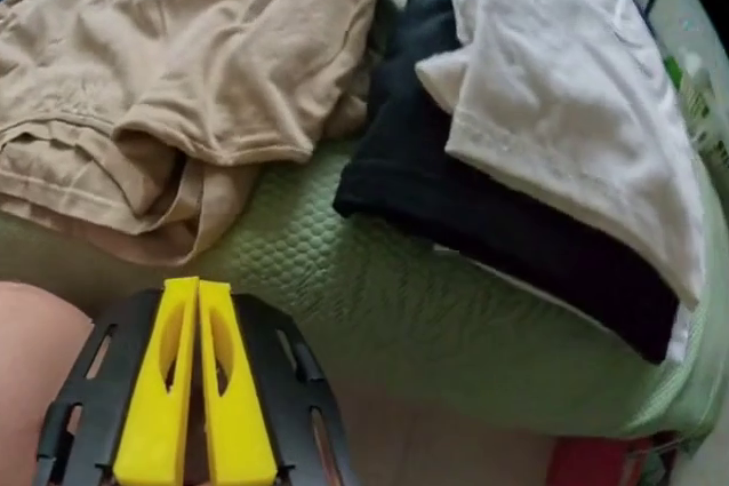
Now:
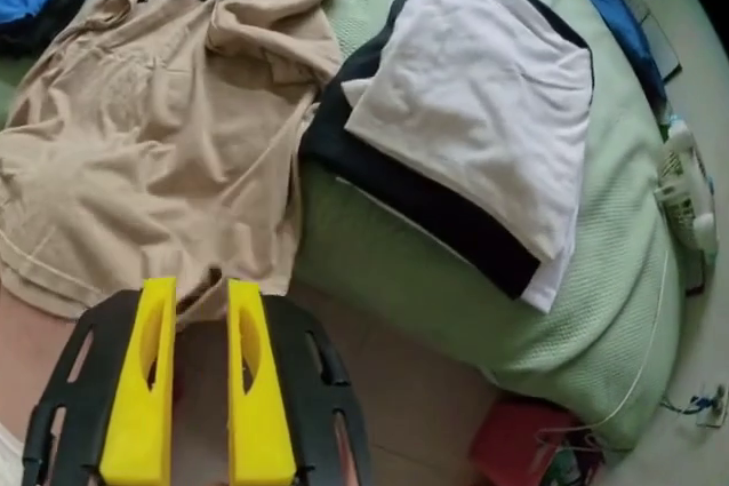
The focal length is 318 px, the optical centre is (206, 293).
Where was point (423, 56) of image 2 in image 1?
[521, 9]
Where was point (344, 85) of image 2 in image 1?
[420, 68]
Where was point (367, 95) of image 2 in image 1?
[473, 81]
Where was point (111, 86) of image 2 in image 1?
[28, 151]
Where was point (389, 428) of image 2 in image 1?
out of view
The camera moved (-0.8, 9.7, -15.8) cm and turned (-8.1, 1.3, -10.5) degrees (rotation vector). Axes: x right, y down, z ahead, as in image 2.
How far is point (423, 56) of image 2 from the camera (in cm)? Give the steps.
Same point in image 1: (521, 9)
Lens distortion: too large to triangulate
Estimated depth ≈ 21.7 cm
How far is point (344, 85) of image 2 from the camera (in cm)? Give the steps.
Same point in image 1: (420, 68)
Lens distortion: too large to triangulate
Estimated depth ≈ 26.1 cm
